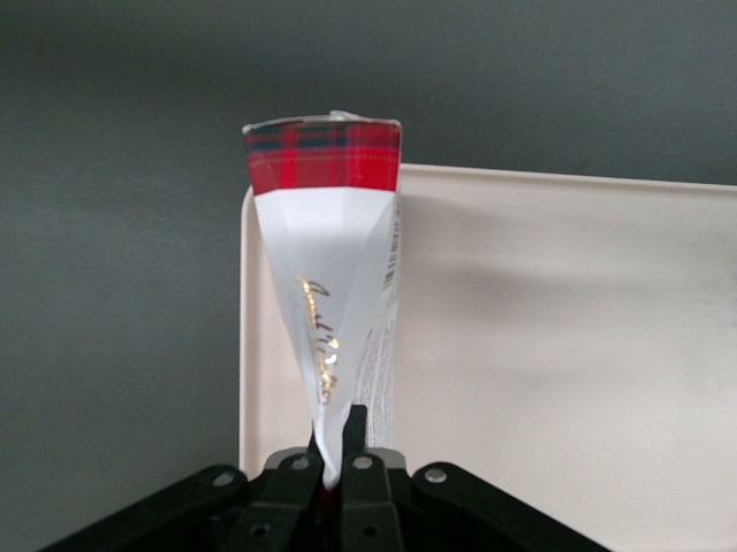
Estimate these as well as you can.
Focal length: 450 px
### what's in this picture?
A black gripper is holding a white package with a red tartan band and gold lettering over a pale tray on a dark grey surface.

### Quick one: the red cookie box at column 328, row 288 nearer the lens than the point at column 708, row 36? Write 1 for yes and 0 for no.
1

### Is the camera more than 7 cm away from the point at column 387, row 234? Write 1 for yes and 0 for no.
1

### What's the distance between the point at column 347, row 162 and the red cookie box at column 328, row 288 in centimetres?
about 3.4 cm

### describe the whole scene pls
A black two-fingered gripper comes in from the bottom edge, pinching the narrow end of a white package with a red plaid band and gold script. Behind it is a shallow off-white tray with nothing visible in it, running off the right side of the frame. The surface around the tray is plain dark grey-green.

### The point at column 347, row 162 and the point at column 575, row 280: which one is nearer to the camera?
the point at column 347, row 162

